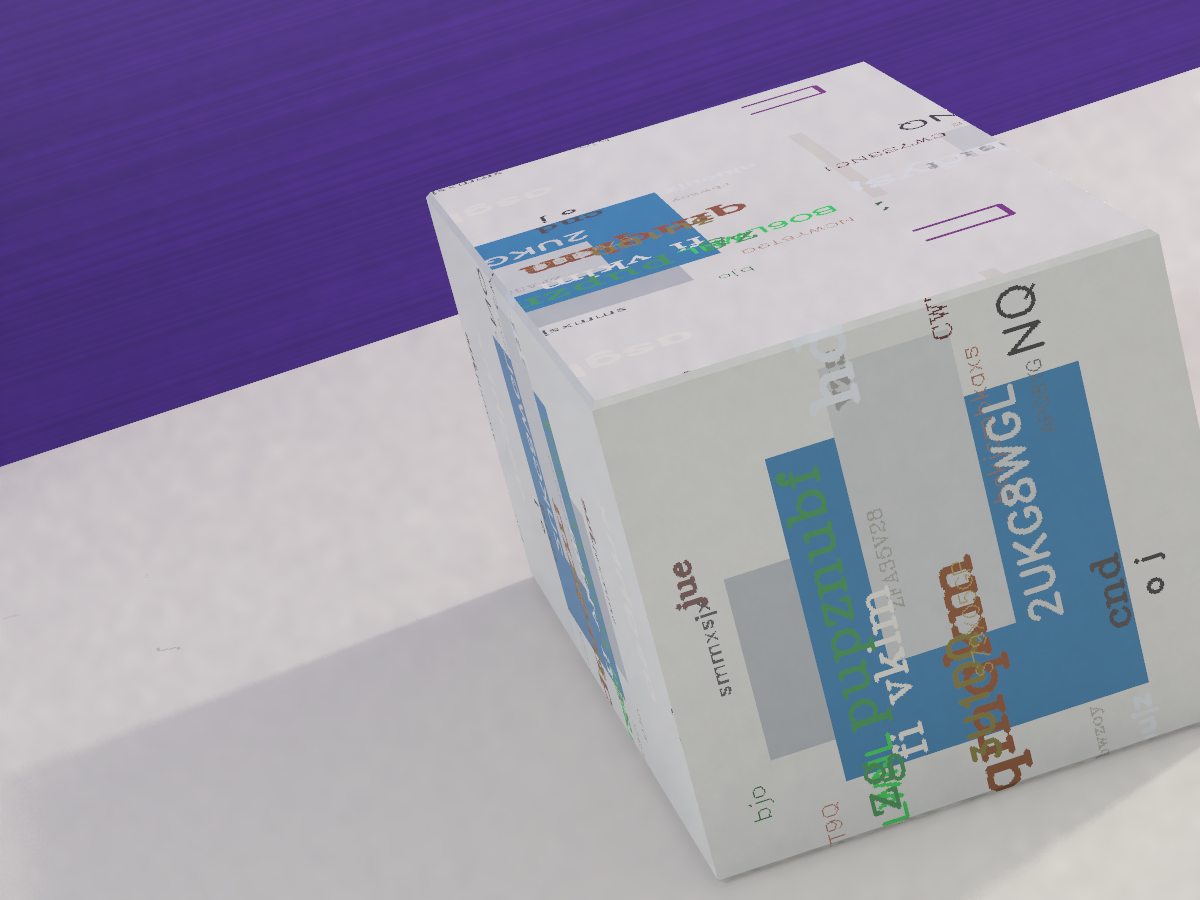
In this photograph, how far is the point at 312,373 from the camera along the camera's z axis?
2.214 feet

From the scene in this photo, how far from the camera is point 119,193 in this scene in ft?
2.63

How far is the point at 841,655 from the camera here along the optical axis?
16.27 inches

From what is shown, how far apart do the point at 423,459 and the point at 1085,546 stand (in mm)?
210

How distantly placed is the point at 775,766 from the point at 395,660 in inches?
4.51

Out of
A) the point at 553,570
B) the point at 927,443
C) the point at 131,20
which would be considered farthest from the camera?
the point at 131,20

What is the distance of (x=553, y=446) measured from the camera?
1.475ft

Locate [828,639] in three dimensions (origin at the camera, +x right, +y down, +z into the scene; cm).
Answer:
(2.8, 2.3, 41.2)

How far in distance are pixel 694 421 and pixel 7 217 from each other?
1.395ft

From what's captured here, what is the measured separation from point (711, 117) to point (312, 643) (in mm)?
103

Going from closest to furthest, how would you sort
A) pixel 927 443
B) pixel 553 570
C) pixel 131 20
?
pixel 927 443
pixel 553 570
pixel 131 20

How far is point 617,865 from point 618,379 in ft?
0.22

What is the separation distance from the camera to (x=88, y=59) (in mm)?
793

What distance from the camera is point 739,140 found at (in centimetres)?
49.7

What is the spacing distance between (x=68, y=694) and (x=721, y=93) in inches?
13.59

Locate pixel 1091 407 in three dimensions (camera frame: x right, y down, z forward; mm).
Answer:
(59, -5, 411)

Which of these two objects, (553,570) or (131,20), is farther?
(131,20)

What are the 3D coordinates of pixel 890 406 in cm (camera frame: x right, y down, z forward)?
(3.5, -0.5, 40.6)

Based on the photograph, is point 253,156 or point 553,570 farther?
point 253,156

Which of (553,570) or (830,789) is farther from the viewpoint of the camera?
(553,570)

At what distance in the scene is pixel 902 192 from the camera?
0.45 m

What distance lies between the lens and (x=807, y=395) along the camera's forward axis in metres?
0.40

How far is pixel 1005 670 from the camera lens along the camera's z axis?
0.42 meters
